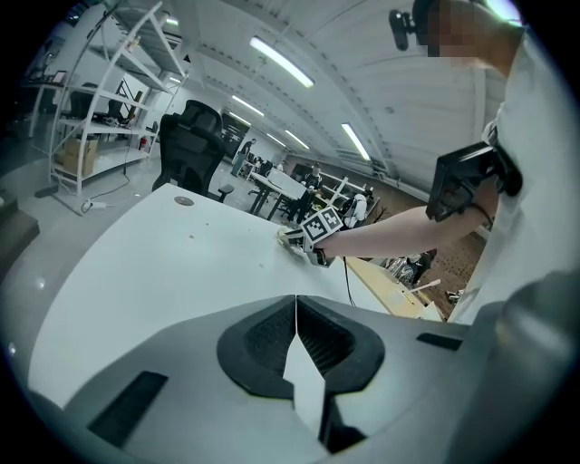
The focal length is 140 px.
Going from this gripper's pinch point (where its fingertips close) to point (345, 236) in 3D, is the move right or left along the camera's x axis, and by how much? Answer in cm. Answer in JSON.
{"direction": "right", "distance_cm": 12.3}

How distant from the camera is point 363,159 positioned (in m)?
3.565

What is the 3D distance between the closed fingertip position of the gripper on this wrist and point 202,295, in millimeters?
155

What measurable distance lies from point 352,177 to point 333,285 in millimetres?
4805

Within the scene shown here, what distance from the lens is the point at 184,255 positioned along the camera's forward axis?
20.2cm

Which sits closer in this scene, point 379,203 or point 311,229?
point 311,229

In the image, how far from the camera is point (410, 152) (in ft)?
6.799

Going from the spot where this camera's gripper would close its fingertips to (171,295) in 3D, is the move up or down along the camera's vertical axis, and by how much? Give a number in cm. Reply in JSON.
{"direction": "down", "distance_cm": 3.3}

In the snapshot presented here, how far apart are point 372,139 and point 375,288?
3.139 meters

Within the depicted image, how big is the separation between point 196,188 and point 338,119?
3.453 m

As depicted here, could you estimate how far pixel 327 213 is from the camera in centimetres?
34.6

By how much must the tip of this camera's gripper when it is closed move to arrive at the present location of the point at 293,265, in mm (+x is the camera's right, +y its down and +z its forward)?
(-7, 46, 276)

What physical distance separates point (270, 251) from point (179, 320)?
277 millimetres

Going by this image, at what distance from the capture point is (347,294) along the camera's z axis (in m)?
0.401

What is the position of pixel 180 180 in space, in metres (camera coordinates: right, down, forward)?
(-0.727, -0.323, 0.719)

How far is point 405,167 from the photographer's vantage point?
103.55 inches

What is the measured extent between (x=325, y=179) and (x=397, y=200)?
2.453 m

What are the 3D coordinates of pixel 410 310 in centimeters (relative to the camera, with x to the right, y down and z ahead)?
(67.1, 45.5, 57.0)

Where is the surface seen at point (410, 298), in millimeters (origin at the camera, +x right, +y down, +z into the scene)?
(885, 512, 777)

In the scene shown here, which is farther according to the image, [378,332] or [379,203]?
[379,203]

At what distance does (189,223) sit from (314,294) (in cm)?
34.6

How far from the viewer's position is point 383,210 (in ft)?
10.968

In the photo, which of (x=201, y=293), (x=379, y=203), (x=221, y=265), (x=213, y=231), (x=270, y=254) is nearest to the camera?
(x=201, y=293)

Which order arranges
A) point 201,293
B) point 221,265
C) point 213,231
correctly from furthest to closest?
point 213,231
point 221,265
point 201,293

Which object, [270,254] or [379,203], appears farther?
[379,203]

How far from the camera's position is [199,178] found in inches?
28.98

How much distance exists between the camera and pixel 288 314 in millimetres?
90
